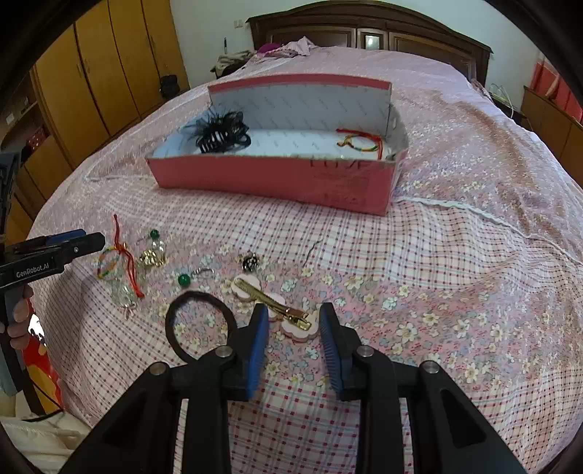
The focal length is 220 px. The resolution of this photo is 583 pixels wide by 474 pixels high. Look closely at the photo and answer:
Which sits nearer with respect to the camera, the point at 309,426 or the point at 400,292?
the point at 309,426

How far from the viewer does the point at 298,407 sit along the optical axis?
0.294 feet

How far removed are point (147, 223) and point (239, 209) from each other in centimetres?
11.3

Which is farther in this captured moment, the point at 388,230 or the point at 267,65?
the point at 267,65

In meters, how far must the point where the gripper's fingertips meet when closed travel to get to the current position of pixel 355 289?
0.042

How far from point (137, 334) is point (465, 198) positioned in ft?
1.000

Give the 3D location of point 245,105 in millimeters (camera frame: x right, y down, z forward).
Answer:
(-70, -222, 279)

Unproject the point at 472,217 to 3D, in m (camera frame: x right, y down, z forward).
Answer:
(0.164, -0.032, 0.153)

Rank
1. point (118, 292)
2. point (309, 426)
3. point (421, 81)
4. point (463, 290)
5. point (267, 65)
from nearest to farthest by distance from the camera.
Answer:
point (309, 426)
point (463, 290)
point (118, 292)
point (421, 81)
point (267, 65)

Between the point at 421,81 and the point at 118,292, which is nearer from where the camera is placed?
the point at 118,292

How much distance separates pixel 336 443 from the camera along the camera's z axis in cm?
7.6

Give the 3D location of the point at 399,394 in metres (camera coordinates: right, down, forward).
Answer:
(0.039, 0.051, 0.062)

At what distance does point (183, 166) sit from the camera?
19.4cm

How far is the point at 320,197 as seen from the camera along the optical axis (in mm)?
178

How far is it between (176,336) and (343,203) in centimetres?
15.9

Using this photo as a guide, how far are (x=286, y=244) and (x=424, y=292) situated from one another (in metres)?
0.104

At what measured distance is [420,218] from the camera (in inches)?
6.36

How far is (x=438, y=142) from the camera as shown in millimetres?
242

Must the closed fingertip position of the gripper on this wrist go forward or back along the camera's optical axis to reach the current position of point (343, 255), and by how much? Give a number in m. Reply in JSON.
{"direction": "forward", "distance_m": 0.024}

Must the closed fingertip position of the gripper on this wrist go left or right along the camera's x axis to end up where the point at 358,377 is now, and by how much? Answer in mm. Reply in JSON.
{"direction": "right", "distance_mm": 22}

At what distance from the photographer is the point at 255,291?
0.141 metres

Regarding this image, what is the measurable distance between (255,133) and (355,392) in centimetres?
33.1

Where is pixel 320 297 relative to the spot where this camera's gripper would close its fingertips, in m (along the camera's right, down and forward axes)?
(0.016, -0.009, 0.008)

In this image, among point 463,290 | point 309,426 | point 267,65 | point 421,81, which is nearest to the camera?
point 309,426

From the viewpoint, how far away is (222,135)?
0.823 ft

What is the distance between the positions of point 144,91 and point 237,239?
2279 millimetres

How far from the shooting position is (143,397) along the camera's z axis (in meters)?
0.049
